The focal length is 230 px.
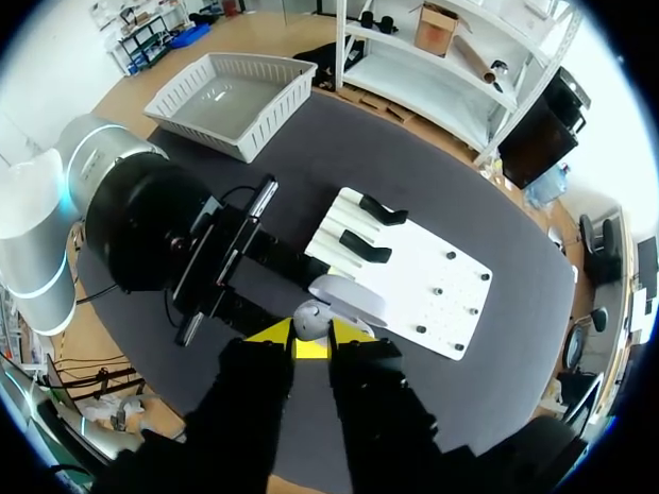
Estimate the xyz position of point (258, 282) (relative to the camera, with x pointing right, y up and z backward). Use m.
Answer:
(-0.099, -0.050, -0.305)

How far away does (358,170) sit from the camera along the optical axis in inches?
13.91

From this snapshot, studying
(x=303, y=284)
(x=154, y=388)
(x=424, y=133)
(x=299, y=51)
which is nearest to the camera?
(x=303, y=284)

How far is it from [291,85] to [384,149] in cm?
19.7

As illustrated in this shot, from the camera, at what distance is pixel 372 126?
379 mm

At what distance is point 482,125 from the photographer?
3.830 ft

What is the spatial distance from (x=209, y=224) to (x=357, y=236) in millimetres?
204

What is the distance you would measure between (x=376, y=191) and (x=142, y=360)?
507 millimetres

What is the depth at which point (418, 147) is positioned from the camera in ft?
1.220

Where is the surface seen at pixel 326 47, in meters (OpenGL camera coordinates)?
(0.006, 1.692, -1.341)

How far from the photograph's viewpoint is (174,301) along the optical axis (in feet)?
0.377

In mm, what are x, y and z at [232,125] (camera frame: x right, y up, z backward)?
(-194, 245, -375)

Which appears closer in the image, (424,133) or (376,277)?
(376,277)

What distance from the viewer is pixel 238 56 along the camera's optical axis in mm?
353

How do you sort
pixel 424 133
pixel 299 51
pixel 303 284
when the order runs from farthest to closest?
pixel 299 51, pixel 424 133, pixel 303 284

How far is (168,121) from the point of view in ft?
0.995

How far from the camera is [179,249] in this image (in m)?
0.090

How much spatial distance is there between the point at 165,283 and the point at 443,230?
1.202 ft

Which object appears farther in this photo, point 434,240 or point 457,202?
point 457,202

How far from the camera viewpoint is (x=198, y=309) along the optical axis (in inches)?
4.73

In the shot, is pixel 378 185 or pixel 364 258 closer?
pixel 364 258

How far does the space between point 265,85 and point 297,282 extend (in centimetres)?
49.4

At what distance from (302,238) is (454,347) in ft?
0.953
